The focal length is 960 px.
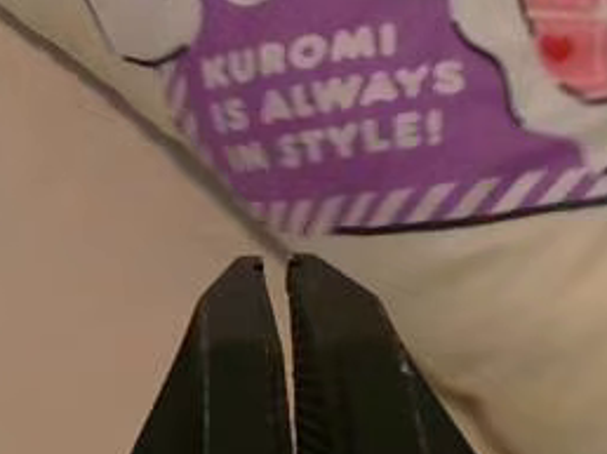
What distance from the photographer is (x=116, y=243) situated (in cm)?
31.9

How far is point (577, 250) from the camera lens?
0.821 ft

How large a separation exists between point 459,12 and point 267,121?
0.203 ft

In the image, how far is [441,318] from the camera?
0.882 feet

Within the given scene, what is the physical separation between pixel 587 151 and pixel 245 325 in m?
0.187

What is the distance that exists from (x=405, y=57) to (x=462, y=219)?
0.047m

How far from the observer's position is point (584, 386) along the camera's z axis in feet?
0.830

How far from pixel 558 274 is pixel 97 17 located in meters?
0.165

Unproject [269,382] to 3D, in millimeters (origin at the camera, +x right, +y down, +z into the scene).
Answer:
(-3, 13, 83)

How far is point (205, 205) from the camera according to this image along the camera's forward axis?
330mm

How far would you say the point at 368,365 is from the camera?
0.087 meters

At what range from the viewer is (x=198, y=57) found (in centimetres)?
28.7

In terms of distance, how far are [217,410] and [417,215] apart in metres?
0.187

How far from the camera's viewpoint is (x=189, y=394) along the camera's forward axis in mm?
83

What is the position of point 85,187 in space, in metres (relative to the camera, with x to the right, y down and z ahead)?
(-0.077, -0.014, 0.331)

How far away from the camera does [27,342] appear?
0.298 meters

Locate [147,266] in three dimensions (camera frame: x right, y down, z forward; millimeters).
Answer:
(-53, 13, 315)

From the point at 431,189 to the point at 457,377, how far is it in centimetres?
5.7
